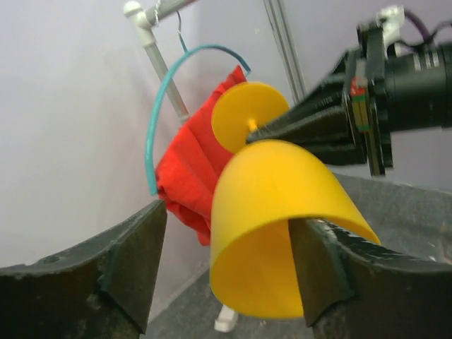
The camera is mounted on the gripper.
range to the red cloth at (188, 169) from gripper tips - 23 cm
